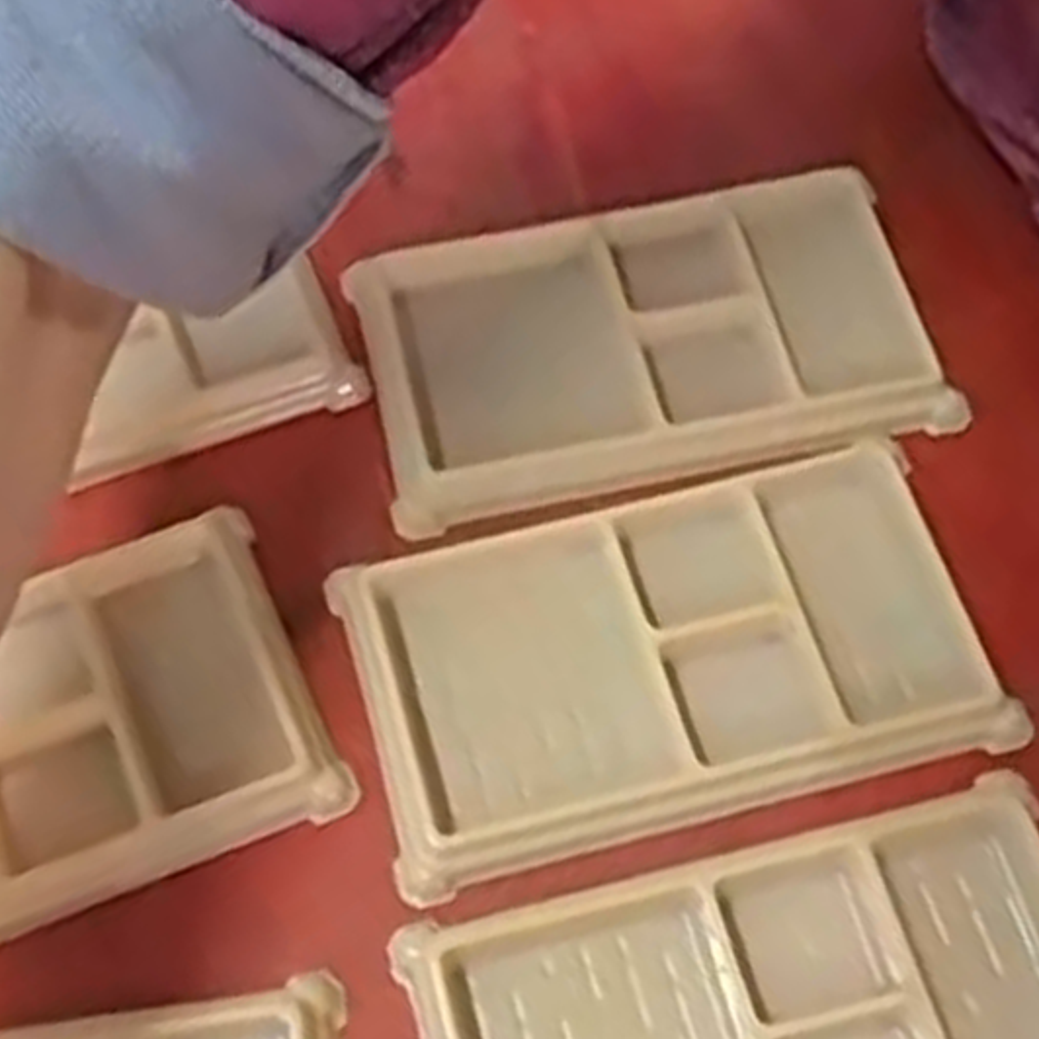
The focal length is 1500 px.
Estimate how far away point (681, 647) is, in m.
0.324
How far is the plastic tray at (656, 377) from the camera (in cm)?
36.5
